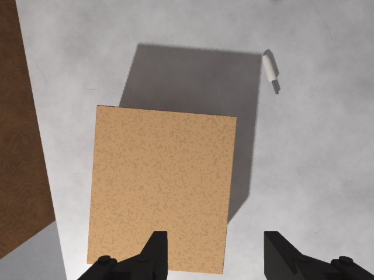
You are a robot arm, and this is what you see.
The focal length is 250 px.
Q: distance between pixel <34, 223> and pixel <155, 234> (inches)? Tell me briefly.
distance from pixel <34, 223> to pixel <155, 234> is roughly 34.7 inches
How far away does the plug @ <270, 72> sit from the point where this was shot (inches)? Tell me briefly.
The plug @ <270, 72> appears at a camera distance of 11.9 inches.
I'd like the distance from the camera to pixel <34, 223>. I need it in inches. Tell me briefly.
The z-distance from the camera to pixel <34, 223> is 32.4 inches.
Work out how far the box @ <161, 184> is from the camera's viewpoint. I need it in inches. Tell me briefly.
Relative to the camera, the box @ <161, 184> sits at a depth of 9.7 inches.
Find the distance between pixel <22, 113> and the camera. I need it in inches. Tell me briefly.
The camera sees pixel <22, 113> at a depth of 33.6 inches.
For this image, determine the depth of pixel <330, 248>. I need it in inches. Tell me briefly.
The range from the camera to pixel <330, 248> is 12.8 inches.
